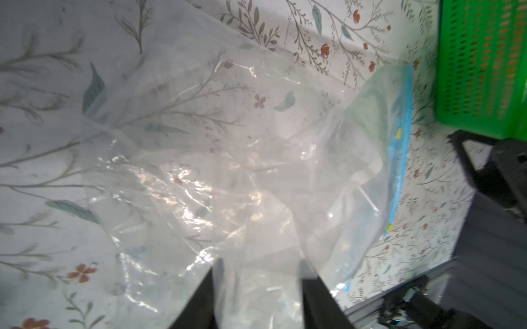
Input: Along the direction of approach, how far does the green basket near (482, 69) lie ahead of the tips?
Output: 203 mm.
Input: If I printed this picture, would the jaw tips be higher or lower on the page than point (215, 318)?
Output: Higher.
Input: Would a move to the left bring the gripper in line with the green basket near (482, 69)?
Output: No.
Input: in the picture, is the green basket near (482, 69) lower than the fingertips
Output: No.
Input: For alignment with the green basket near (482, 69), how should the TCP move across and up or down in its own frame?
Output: Right by 284 mm, then up by 83 mm.
